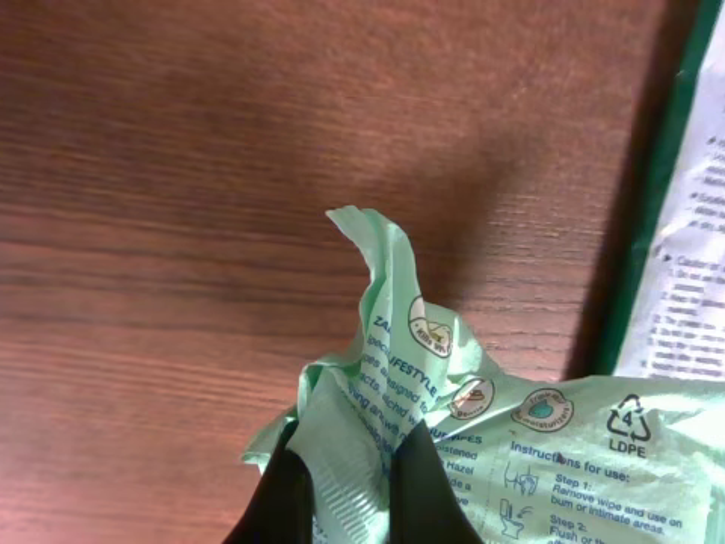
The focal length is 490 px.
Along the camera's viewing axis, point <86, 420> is 143 mm out.
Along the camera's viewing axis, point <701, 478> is 99 mm out.
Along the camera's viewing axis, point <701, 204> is 146 mm out.
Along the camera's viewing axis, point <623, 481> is 97 mm out.
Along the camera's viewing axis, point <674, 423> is 101 mm out.
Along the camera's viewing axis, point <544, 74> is 143 mm out.
